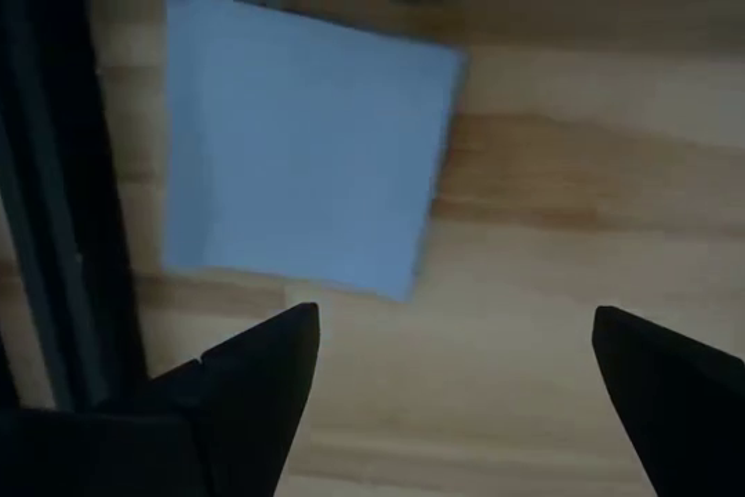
Q1. Along the approach vector, what's the offset from the TCP to the dark frame bar at (55,207) (inches)? Roughly is fine.
A1. 1

Q2. How big is the sideways gap from the hand to the dark frame bar at (55,207), and which way (inches)? Roughly is fine. Positive means right.
A2. -4

